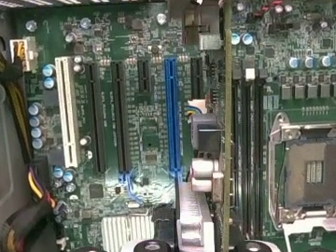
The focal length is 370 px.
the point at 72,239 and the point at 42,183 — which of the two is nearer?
the point at 42,183

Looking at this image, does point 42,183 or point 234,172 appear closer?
point 42,183

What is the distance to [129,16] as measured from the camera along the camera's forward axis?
0.280 metres

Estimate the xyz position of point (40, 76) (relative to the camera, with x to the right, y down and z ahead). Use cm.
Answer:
(-10.0, -4.0, 28.9)

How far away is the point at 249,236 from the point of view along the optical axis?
0.316m

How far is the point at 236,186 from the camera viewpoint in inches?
12.20

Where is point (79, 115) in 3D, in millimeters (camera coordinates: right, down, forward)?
(-71, -9, 296)

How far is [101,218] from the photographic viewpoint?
1.035 feet

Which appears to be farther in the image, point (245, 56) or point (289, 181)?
point (289, 181)

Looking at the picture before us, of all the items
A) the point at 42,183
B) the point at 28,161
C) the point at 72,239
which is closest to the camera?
the point at 42,183

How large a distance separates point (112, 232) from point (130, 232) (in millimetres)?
15

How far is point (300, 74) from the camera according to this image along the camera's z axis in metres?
0.291

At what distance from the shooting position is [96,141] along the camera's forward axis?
11.74 inches

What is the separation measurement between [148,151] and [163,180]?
28 millimetres

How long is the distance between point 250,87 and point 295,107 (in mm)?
43

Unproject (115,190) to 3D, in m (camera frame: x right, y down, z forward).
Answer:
(-0.044, 0.054, 0.310)

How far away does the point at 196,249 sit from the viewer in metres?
0.118

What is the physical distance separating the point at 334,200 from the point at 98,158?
0.202 metres

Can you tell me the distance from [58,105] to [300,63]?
195 millimetres

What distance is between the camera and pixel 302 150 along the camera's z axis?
0.992ft

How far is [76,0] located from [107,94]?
0.077 meters

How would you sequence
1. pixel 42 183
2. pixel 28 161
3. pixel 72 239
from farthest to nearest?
pixel 72 239 → pixel 28 161 → pixel 42 183

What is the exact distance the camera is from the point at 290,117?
0.298 m
